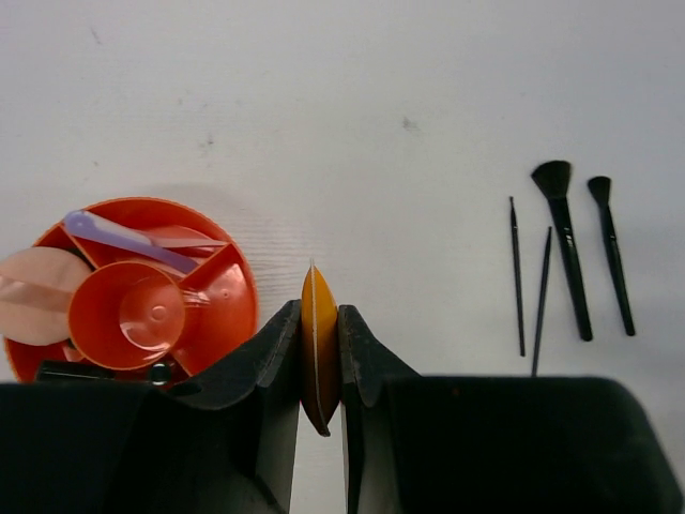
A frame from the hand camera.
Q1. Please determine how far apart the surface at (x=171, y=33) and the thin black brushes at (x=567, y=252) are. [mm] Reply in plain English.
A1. distance from the surface at (x=171, y=33) to the thin black brushes at (x=567, y=252) is roughly 437 mm

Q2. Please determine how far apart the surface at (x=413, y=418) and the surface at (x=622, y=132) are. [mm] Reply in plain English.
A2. distance from the surface at (x=413, y=418) to the surface at (x=622, y=132) is roughly 563 mm

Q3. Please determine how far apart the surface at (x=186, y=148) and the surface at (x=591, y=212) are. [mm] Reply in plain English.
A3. distance from the surface at (x=186, y=148) to the surface at (x=591, y=212) is roughly 417 mm

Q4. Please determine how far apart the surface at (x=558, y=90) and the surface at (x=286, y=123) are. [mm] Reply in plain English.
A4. distance from the surface at (x=558, y=90) to the surface at (x=286, y=123) is roughly 305 mm

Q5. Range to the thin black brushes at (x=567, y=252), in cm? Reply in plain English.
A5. The range from the camera to the thin black brushes at (x=567, y=252) is 42.8 cm.

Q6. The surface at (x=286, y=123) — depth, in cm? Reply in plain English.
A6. Looking through the camera, the surface at (x=286, y=123) is about 38.7 cm away.

